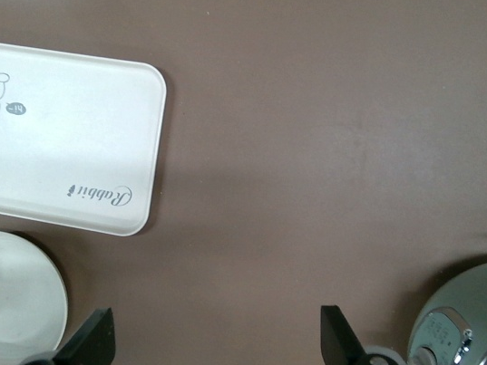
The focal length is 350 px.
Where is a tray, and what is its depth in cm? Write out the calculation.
Position in the image: (53, 129)
Edges: (36, 219), (59, 51)
Apparent span = sqrt((59 - 36)^2 + (219 - 51)^2) = 170 px
Real span: about 22.3 cm
Depth = focal length * real span / apparent span = 350 * 22.3 / 170 = 45.9 cm
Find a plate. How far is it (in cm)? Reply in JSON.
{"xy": [19, 321], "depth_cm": 47.4}
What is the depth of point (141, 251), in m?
0.459
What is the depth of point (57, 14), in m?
0.451
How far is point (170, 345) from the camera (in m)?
0.463
